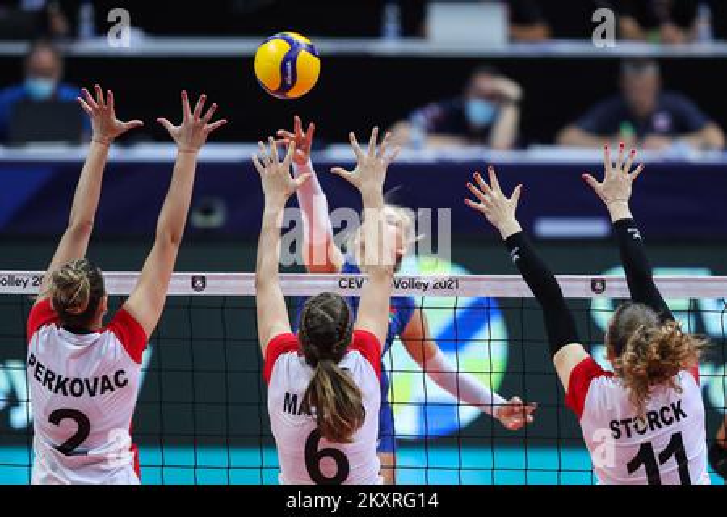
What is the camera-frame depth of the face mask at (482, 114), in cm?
1152.3
